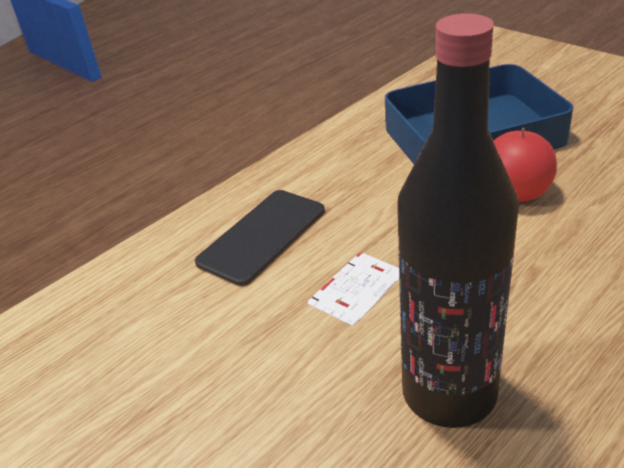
the card at <356, 289> z distance from camera - 65 centimeters.
deeper object, the spot at pixel <329, 292> vs the bottle at <456, 241> - The spot at pixel <329, 292>.
the bottle at <456, 241> / the phone at <259, 237> distance - 34 centimeters.
